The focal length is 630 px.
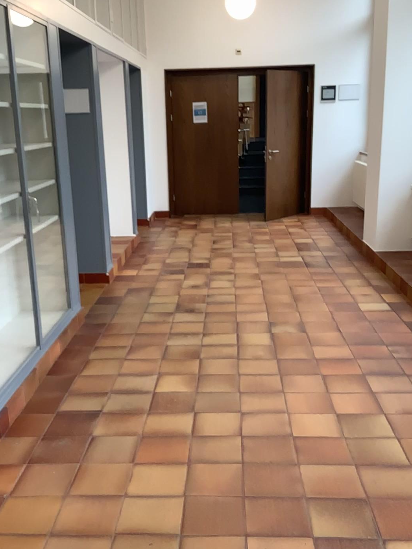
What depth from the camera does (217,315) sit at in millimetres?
4832

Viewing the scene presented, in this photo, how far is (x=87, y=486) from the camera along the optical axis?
2657mm

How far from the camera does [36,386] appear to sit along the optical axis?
3.64 metres

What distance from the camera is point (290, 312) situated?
4.84 meters

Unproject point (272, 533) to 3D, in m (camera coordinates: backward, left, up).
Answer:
(-2.34, -0.25, -0.96)

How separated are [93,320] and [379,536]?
115 inches

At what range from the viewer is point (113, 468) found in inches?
110

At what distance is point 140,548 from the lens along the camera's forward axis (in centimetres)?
227

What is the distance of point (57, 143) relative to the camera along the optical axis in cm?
455

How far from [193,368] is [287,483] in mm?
1324

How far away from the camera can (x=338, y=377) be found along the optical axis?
12.1 feet

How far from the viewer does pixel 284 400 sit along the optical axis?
3.41 m

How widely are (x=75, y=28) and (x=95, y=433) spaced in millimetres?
3085

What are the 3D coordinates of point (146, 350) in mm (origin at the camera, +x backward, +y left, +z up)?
(-4176, 396, -504)

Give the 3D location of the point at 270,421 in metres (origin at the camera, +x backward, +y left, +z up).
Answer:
(-3.19, -0.32, -0.74)
